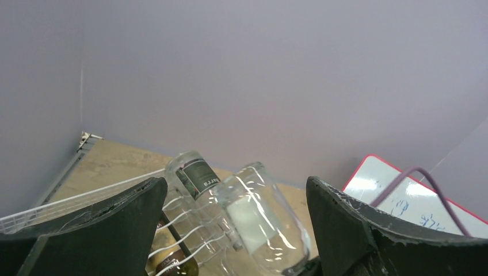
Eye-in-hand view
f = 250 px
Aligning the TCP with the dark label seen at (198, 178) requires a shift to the left.
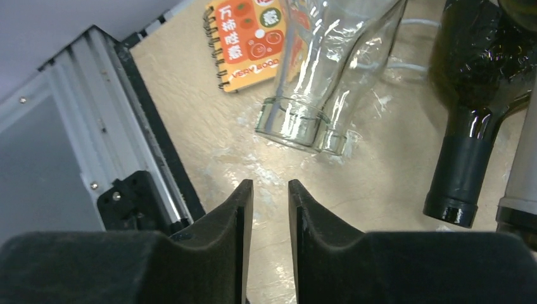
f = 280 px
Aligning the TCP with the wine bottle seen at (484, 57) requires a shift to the right.
